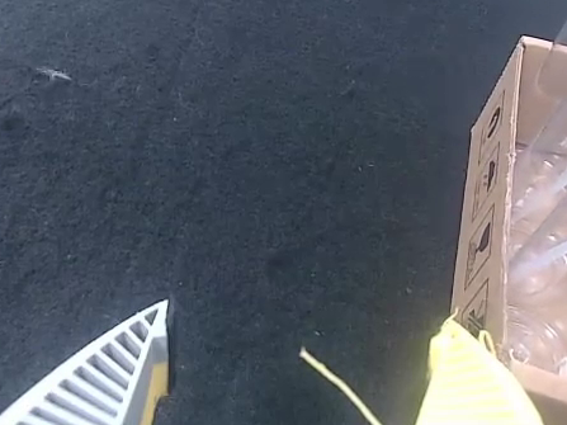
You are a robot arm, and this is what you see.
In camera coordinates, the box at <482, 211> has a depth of 220 millimeters.
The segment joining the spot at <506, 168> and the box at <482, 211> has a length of 21 millimeters.
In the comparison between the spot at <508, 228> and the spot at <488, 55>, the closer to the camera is the spot at <508, 228>.
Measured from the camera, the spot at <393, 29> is 325 millimeters away.
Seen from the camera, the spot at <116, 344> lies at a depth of 110 millimeters.
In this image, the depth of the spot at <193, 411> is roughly 186 millimeters.
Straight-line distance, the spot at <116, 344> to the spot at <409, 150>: 192 millimeters.
